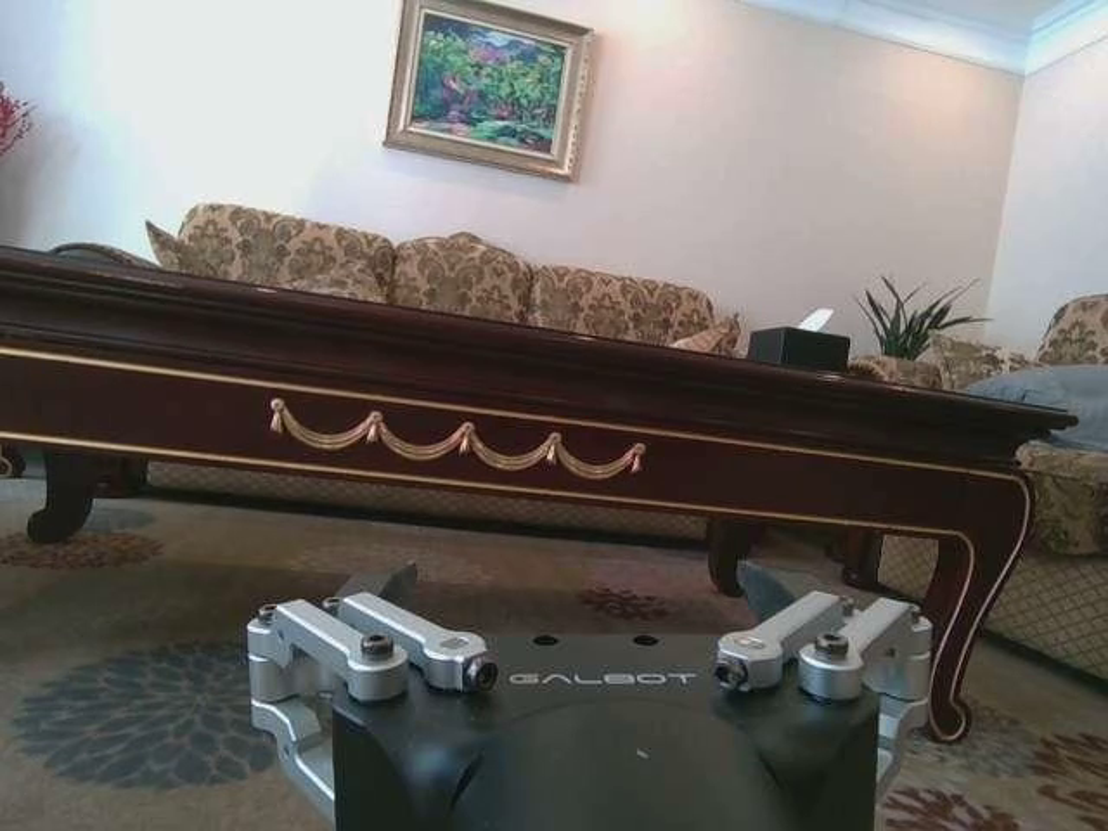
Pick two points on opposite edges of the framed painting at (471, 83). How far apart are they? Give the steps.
Actual size ~ 78.9 cm
Edge pixels: (396, 73), (584, 99)
Size in pixels = sqrt((584 - 396)**2 + (99 - 73)**2) = 190 px
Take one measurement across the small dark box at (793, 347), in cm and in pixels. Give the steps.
Actual size ~ 17.1 cm
Edge pixels: (749, 341), (847, 355)
Size in pixels = sqrt((847 - 749)**2 + (355 - 341)**2) = 99 px
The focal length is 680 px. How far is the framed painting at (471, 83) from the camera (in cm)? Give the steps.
Depth = focal length * actual size / size in pixels = 680 * 78.9 / 190 = 282.4 cm
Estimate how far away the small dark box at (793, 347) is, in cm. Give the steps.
Depth = focal length * actual size / size in pixels = 680 * 17.1 / 99 = 117.5 cm
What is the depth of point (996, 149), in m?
3.29
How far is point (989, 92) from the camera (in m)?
3.27
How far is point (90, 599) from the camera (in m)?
1.10
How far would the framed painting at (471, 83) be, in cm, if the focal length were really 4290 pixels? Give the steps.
Depth = focal length * actual size / size in pixels = 4290 * 78.9 / 190 = 1781.5 cm
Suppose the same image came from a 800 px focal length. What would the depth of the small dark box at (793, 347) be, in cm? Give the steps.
Depth = focal length * actual size / size in pixels = 800 * 17.1 / 99 = 138.2 cm
